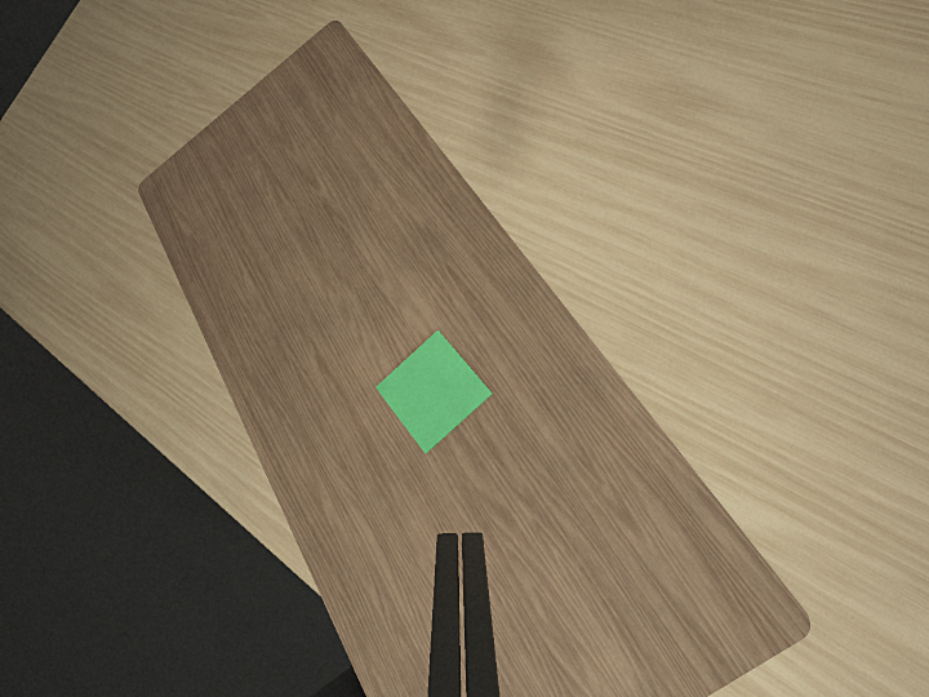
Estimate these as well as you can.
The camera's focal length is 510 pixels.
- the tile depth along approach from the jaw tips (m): 0.245
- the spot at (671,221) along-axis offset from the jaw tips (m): 0.244
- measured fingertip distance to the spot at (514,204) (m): 0.317
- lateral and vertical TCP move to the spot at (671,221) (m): 0.156 right / 0.108 up
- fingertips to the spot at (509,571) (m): 0.035 right / 0.128 down / 0.181 forward
